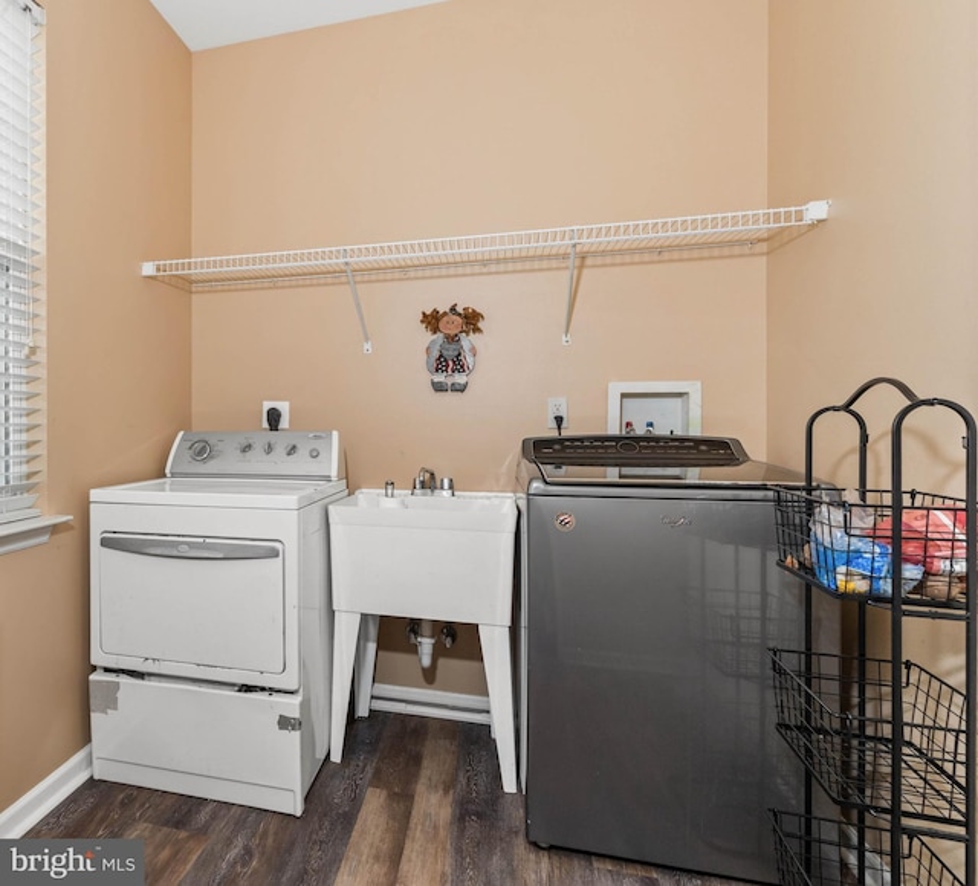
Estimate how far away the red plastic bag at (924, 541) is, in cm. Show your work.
Edges: (870, 535), (966, 535)
Actual span ≈ 15.8 cm
Apparent span = 966 − 870 = 96 px
Focal length ≈ 470 px
Distance from the camera = focal length × actual span ÷ apparent span = 470 × 15.8 ÷ 96 = 77.4 cm
